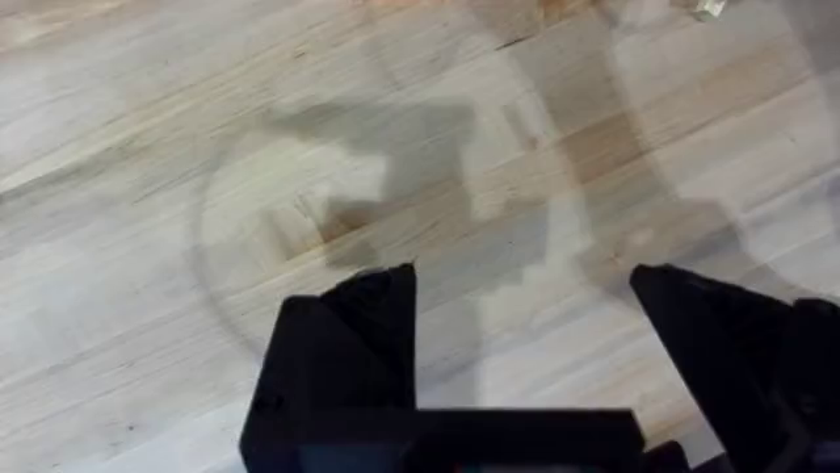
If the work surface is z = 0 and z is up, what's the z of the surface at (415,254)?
0.0 centimeters.
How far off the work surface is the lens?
40.8 centimeters.
